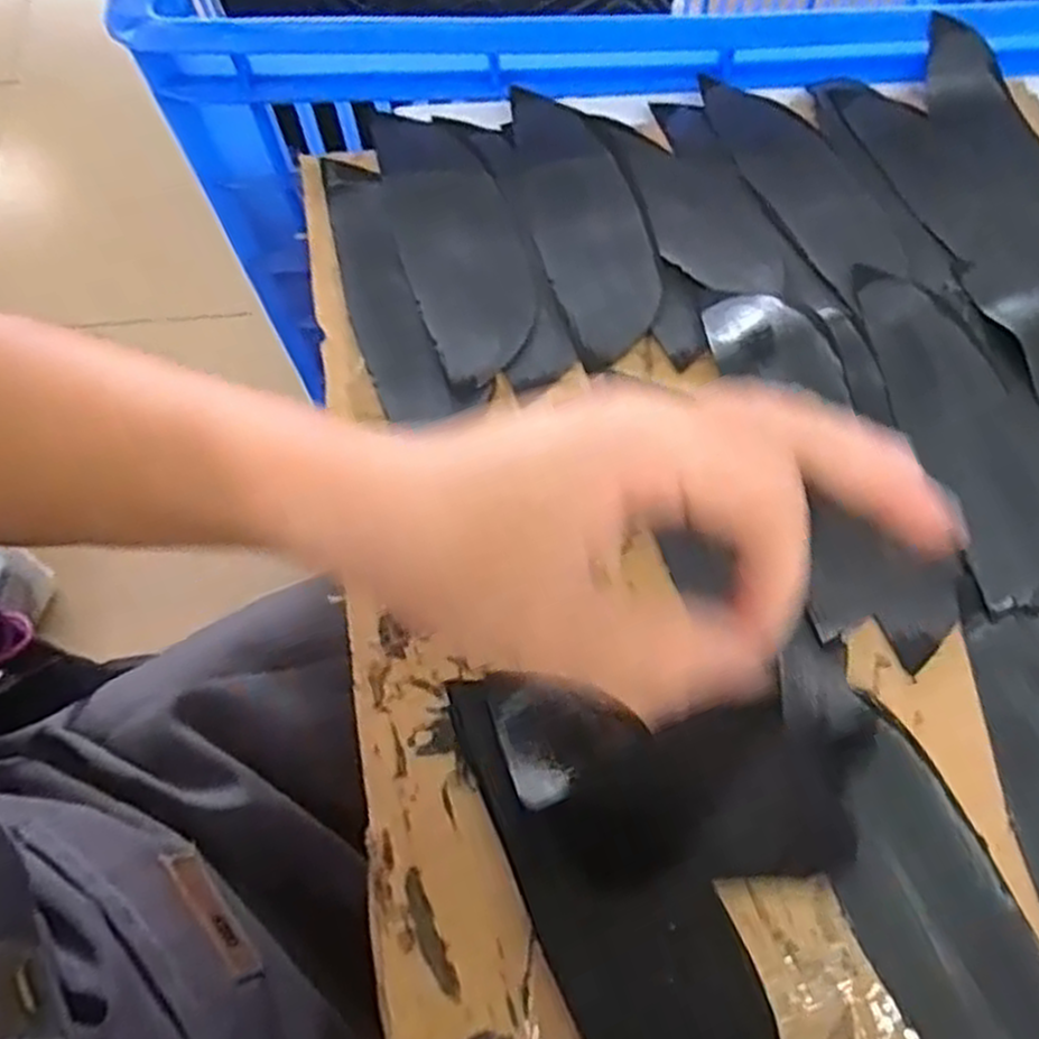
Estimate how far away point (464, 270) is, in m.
0.365
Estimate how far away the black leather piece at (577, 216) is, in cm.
37.5
